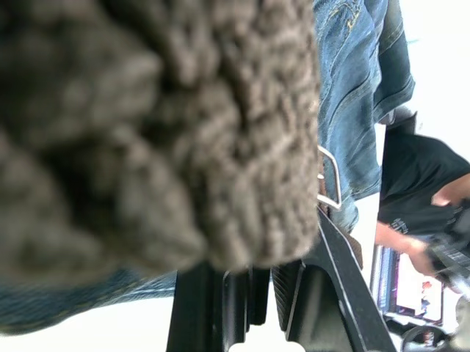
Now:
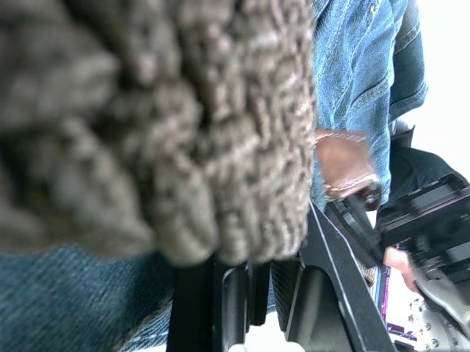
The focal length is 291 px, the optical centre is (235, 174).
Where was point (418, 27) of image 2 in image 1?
[402, 27]
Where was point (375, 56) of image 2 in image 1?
[358, 60]
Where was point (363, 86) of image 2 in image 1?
[348, 87]
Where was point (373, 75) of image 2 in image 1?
[357, 76]
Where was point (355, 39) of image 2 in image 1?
[334, 50]
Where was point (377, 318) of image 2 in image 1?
on the gripper
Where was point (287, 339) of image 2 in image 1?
on the gripper
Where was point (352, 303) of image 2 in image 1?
on the gripper
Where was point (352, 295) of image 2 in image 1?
on the gripper
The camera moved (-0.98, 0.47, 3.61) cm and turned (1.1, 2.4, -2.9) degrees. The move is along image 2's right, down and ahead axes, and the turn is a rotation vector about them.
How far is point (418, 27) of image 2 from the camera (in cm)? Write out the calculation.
In image 1: (402, 27)
Lens distortion: small
Corrected for the turn = (402, 27) rotated by (-1.1, -2.4, 2.9) degrees = (392, 45)
Parallax in x = 392 − 418 = -26 px
Pixels from centre = 392 − 235 = 157 px
Depth = (focal length × move right − pixels from centre × move ahead) / parallax = (291 × (-0.98) − 157 × 3.61) / (-26) = (-285.18 − 566.77) / (-26) = -851.95 / (-26) = 32.8 cm
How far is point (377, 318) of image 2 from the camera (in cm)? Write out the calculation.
In image 1: it moves with the camera, so can't triangulate
Depth by eye ≈ 5.5 cm
